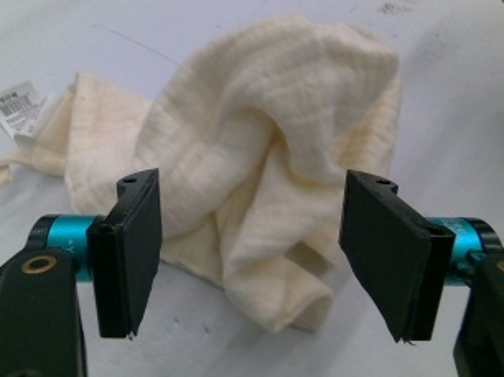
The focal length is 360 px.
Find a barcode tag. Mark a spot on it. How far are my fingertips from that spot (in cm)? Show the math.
Where the fingertips would meet: pixel (248, 203), depth ≈ 11.4 cm
Barcode tag: pixel (15, 102), depth ≈ 24.0 cm
Forward = object depth - fingertip depth = 24.0 - 11.4 = 12.6 cm
Right of the fingertips ≈ -14.6 cm
Down from the fingertips ≈ -5.9 cm
Distance = sqrt(forward^2 + right^2 + down^2) = sqrt(12.6^2 + (-14.6)^2 + (-5.9)^2) = 20.2 cm
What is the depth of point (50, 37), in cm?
28.1
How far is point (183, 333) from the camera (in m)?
0.159
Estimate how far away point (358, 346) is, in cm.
15.7
